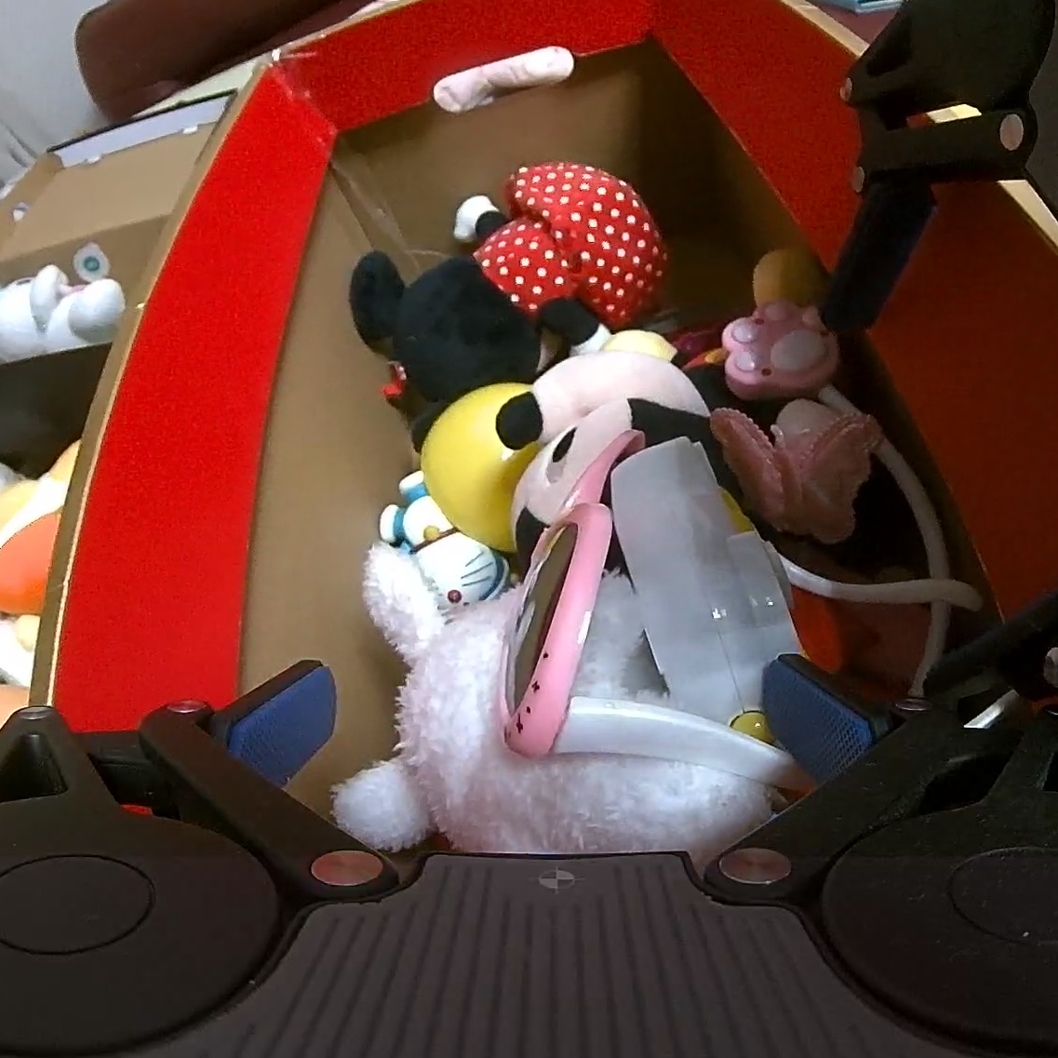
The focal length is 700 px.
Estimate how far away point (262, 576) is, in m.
0.253
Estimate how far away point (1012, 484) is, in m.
0.157
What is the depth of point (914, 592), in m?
0.215
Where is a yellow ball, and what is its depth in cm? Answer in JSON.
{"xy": [474, 474], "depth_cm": 35.6}
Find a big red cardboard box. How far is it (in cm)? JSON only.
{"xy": [246, 448], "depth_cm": 25.6}
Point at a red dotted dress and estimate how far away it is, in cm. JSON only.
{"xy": [582, 238], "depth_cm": 38.3}
